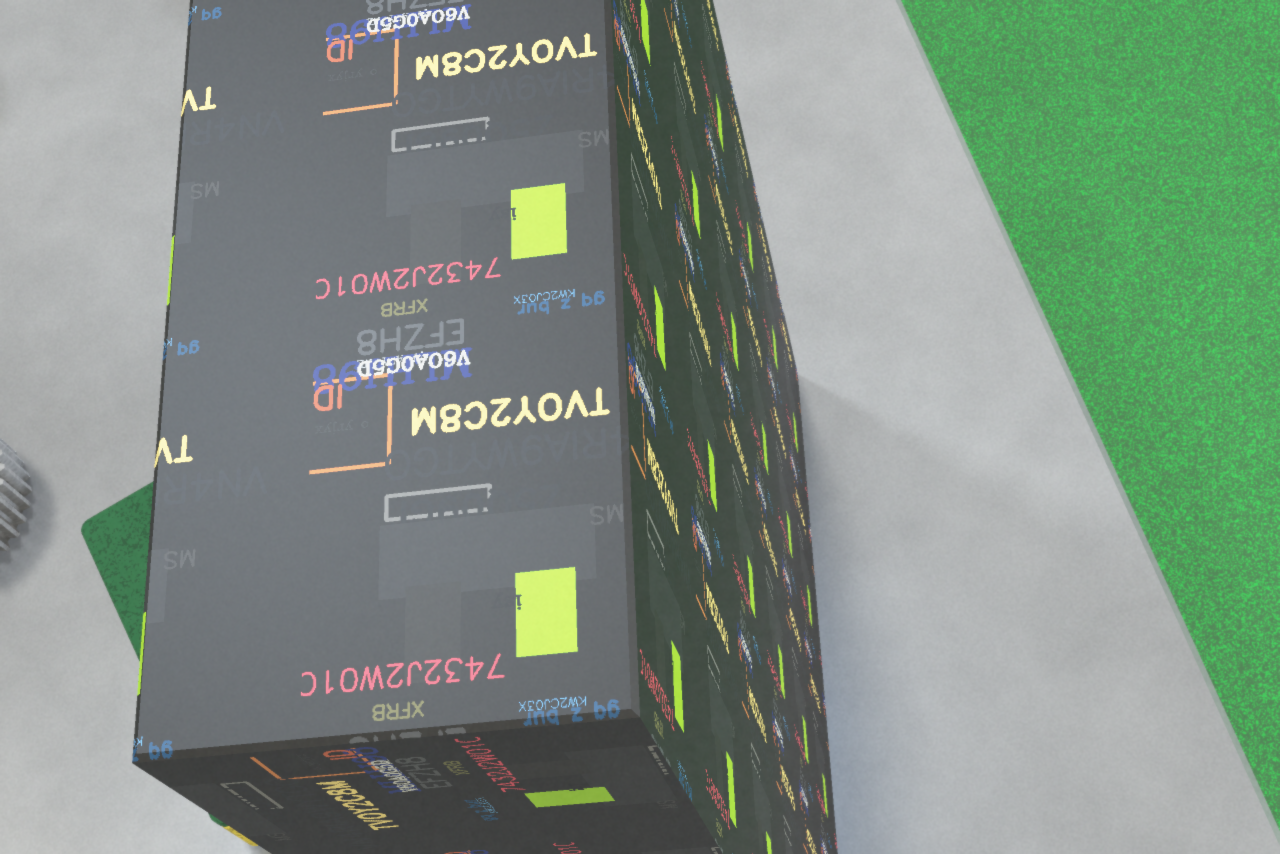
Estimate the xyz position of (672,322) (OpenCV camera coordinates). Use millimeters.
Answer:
(5, -15, 277)

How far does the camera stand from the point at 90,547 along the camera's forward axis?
556 millimetres

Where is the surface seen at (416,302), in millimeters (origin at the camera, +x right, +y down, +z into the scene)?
(-27, -15, 234)

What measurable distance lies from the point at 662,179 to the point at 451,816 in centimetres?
9.8

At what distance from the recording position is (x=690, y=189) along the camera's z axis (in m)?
0.323

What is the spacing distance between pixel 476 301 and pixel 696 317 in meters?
0.082

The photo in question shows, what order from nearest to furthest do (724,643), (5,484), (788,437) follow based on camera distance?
(724,643) < (788,437) < (5,484)

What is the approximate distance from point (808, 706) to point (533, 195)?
25.1 centimetres

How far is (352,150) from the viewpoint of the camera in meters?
0.245

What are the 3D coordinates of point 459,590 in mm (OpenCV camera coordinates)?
(-20, 18, 217)

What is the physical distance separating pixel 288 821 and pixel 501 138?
89 mm

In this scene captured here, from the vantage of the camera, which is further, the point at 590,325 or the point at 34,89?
the point at 34,89

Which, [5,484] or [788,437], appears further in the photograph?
[5,484]

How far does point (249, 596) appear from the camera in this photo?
0.221 metres

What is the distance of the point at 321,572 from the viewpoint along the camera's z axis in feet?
0.726

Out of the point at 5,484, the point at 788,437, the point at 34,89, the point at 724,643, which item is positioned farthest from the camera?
the point at 34,89

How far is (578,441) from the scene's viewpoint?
22.2cm

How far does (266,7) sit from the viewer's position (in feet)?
0.846

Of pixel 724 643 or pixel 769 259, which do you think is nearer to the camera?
pixel 724 643

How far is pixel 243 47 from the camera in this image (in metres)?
0.256

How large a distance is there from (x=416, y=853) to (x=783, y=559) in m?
0.189

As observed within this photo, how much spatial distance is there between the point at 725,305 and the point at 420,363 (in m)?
0.140

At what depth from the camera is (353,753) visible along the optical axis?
0.216 metres
